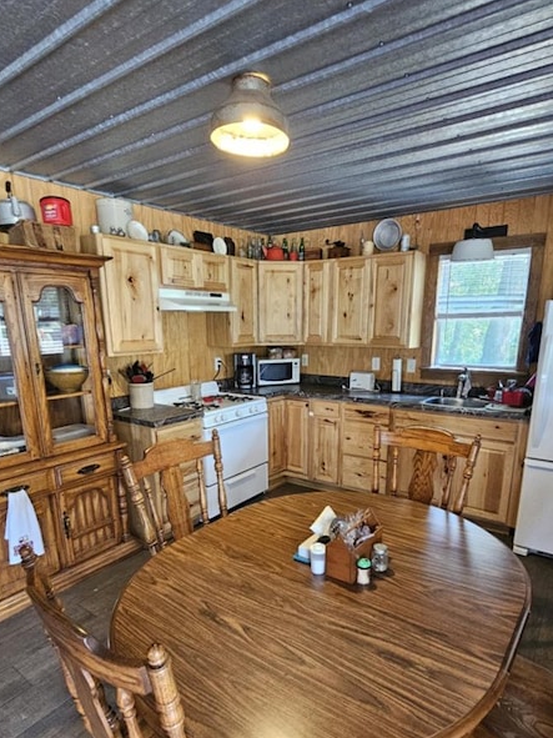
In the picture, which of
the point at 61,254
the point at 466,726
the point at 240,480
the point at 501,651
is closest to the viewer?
the point at 466,726

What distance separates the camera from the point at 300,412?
415 cm

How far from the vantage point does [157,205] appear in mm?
3714

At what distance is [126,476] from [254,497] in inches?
91.2

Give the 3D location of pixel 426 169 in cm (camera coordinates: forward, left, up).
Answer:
(285, -92, 119)

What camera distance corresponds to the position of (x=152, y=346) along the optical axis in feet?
10.8

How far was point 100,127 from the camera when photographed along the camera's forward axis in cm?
230

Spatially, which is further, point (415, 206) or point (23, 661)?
point (415, 206)

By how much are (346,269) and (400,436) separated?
2332mm

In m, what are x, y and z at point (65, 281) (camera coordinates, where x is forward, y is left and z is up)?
(2.70, 1.25, 0.49)

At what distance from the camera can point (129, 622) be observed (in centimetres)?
112

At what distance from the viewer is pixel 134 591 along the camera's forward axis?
126cm

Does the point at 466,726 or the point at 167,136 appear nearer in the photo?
the point at 466,726

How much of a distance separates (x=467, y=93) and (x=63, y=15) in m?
1.54

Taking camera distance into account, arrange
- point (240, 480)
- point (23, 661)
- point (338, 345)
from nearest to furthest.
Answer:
point (23, 661)
point (240, 480)
point (338, 345)

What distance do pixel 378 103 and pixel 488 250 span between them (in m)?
1.48

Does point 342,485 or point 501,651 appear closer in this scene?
point 501,651

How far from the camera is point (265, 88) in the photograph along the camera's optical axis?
184cm

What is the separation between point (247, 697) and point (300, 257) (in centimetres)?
400

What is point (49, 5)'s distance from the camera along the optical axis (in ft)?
4.96

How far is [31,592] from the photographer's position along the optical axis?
0.86 metres

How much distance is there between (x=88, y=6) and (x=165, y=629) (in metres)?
1.86

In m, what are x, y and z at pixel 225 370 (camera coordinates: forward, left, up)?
(4.38, 0.51, -0.06)
